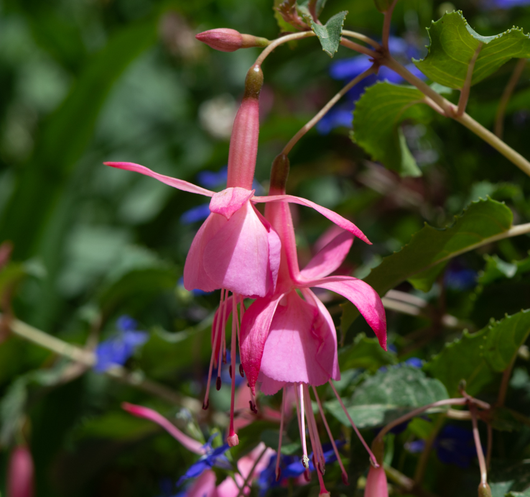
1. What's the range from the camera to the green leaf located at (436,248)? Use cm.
It's about 23.5 centimetres away.
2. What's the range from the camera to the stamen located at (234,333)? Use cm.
It's about 21.4 centimetres away.
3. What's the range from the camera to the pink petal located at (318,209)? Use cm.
It's about 19.0 centimetres away.
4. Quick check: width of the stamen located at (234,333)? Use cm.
0.1 centimetres, roughly.
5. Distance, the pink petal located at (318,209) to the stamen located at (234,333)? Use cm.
They're about 4.4 centimetres apart.
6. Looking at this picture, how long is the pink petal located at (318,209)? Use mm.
I'd put the pink petal located at (318,209) at 29 millimetres.
